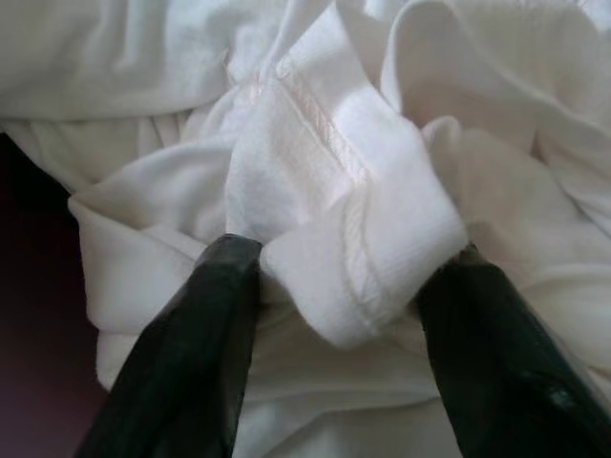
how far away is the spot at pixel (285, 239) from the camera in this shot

About 7.5 centimeters.

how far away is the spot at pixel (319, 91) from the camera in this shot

About 8.4 centimeters.

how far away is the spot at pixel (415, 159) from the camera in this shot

About 7.0 centimeters.

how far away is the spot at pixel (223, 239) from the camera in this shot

About 8.2 centimeters.

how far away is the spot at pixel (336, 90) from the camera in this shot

About 8.4 centimeters.

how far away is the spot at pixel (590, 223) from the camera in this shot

About 10.3 centimeters.

